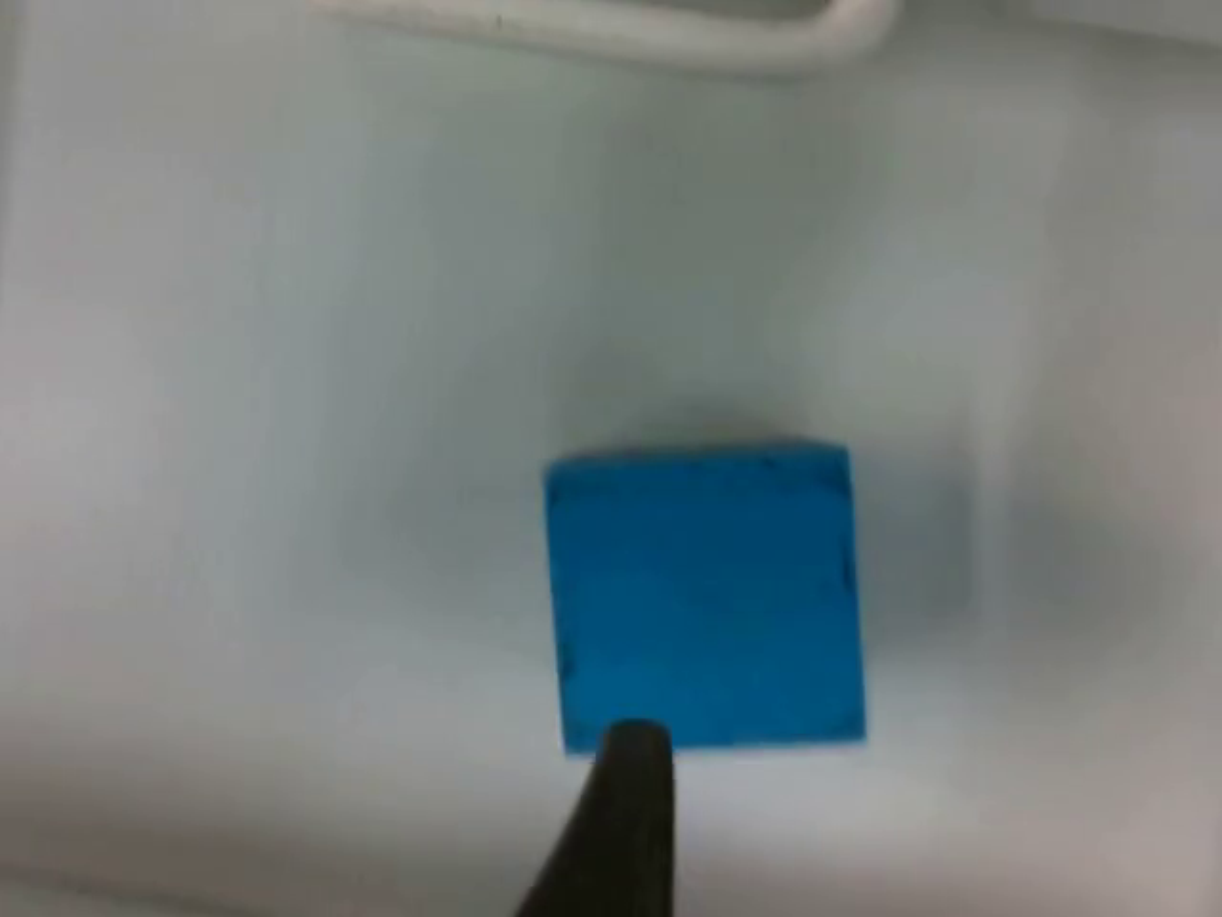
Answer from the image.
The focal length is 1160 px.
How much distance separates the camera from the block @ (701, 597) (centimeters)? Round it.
Along the camera's viewing axis, the block @ (701, 597) is 20 centimeters out.
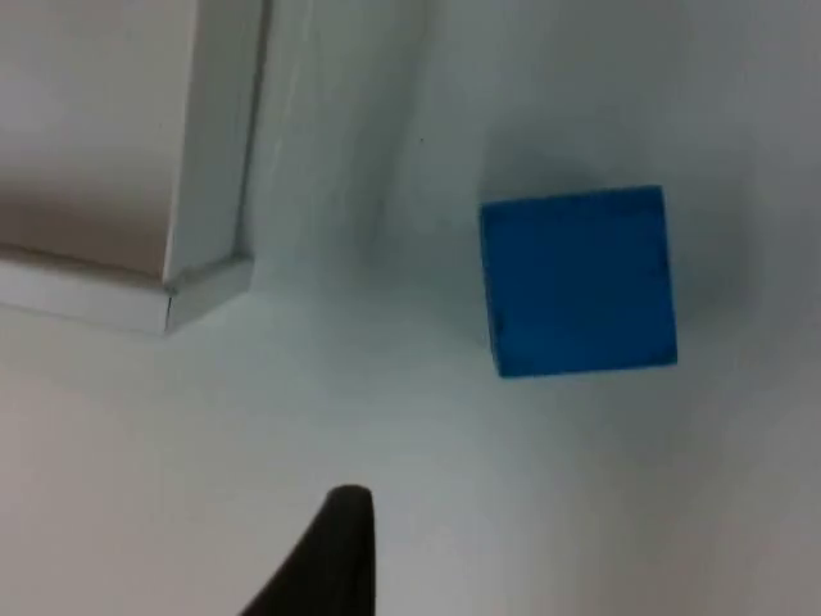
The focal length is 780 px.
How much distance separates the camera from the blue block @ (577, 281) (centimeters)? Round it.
Along the camera's viewing axis, the blue block @ (577, 281) is 21 centimeters out.
